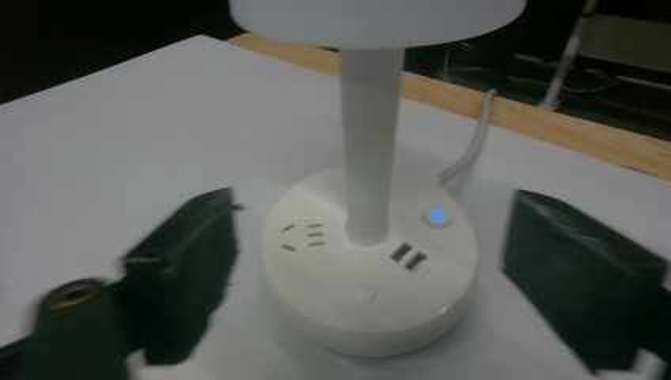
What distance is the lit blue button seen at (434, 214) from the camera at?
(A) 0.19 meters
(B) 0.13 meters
A
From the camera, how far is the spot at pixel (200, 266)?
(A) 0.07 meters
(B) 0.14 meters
A
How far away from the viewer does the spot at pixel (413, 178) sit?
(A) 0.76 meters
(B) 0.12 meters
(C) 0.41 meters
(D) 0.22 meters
D
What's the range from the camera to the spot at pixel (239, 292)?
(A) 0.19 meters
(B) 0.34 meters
A
